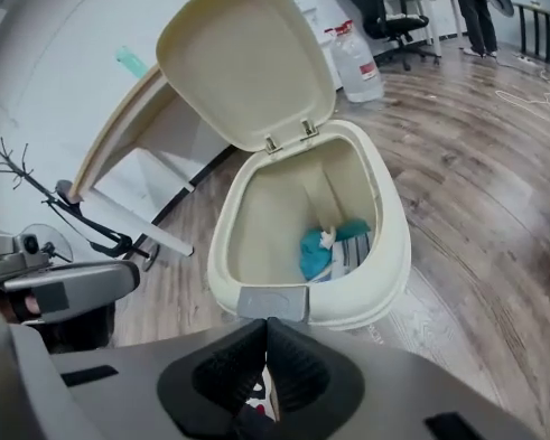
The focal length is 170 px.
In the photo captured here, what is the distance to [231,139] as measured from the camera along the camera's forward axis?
283mm

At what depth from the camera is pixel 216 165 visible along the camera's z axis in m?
1.849

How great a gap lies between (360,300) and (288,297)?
0.179 ft

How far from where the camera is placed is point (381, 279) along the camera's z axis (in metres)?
0.114

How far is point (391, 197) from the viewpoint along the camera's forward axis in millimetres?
149

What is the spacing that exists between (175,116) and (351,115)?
5.052 feet

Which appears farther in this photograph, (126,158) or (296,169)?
(126,158)

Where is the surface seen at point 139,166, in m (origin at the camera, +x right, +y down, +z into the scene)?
(-1.429, -0.607, 1.498)

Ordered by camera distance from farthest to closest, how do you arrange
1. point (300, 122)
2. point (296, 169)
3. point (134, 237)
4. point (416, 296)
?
point (134, 237)
point (416, 296)
point (296, 169)
point (300, 122)

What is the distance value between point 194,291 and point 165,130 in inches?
61.11

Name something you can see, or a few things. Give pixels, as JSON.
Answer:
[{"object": "raised lid", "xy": [244, 53]}]

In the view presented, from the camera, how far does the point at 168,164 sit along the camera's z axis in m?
1.625

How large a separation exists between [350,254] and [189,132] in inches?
71.83

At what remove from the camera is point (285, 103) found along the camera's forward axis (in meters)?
0.247

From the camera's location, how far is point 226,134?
276 millimetres

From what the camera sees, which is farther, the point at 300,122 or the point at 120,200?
the point at 120,200

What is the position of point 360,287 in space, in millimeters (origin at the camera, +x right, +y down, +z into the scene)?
(64, 49, 115)

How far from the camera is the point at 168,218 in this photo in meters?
1.812
